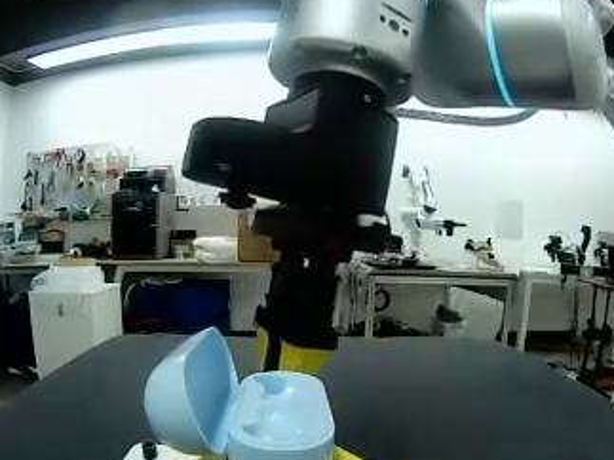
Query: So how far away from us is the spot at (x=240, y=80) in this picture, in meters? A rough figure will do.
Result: about 3.08 m
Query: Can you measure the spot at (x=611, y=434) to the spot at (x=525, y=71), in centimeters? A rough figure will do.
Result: about 34 cm
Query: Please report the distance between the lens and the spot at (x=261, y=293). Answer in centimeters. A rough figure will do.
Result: about 294 cm
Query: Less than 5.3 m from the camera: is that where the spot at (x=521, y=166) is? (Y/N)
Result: Y
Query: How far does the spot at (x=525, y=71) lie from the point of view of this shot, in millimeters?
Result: about 230 mm
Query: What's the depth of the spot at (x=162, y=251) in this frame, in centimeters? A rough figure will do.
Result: about 264 cm
